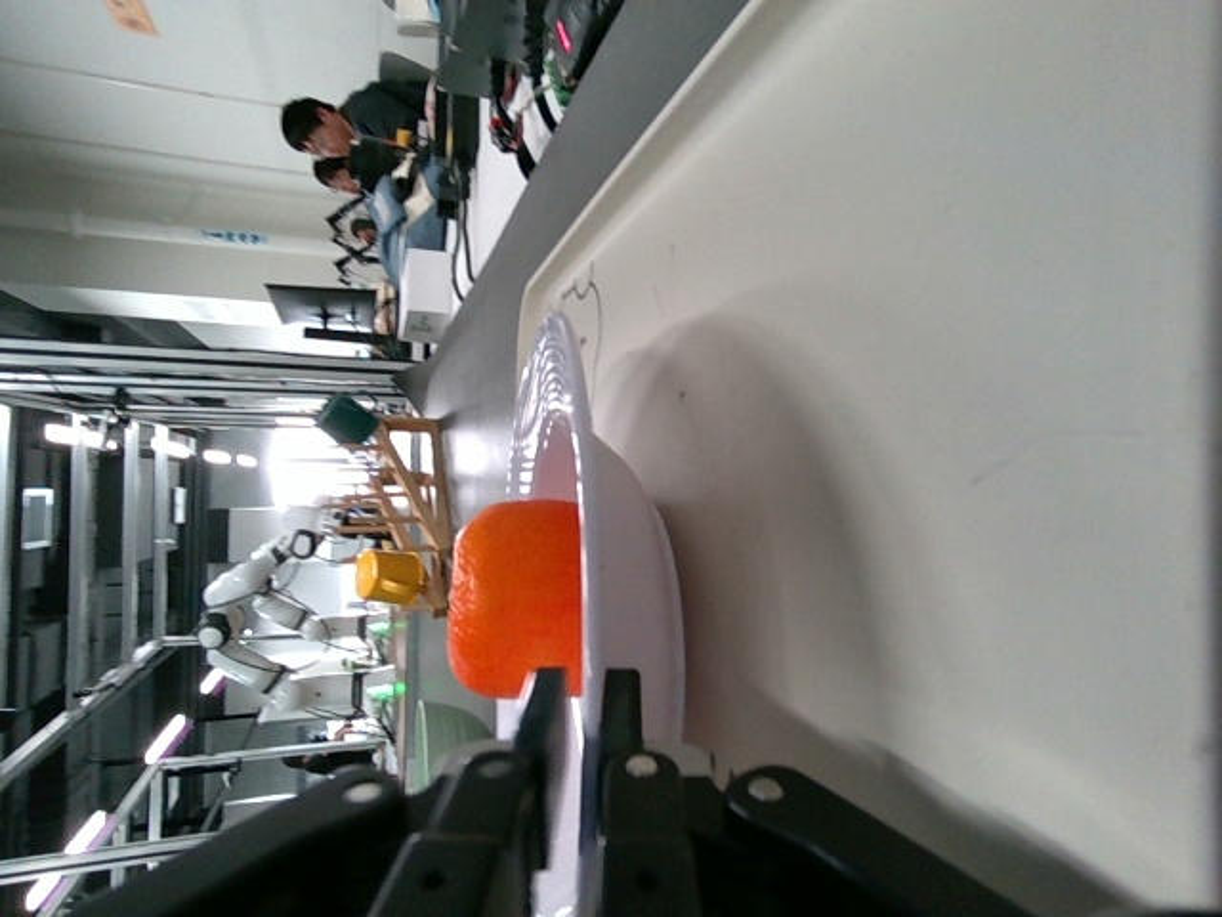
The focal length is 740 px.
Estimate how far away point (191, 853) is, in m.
0.097
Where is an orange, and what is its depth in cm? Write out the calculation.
Location: (516, 583)
Edges: (514, 503), (514, 696)
Size in pixels = 696 - 503 = 193 px
Real size ≈ 6.0 cm
Distance = focal length * real size / size in pixels = 740 * 6.0 / 193 = 23.0 cm
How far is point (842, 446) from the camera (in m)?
0.146
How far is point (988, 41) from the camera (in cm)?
11.3
